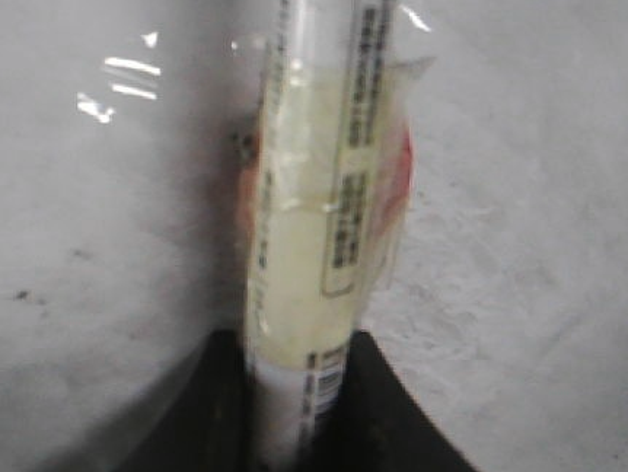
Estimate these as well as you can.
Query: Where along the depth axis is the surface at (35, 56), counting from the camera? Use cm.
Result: 10.1 cm
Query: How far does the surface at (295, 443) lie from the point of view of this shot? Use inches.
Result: 4.1 in
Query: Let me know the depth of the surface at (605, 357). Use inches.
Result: 6.8 in
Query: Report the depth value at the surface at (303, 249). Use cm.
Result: 9.3 cm
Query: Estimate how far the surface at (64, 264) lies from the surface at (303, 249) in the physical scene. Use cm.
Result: 4.2 cm
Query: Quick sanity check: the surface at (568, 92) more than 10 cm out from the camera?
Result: Yep
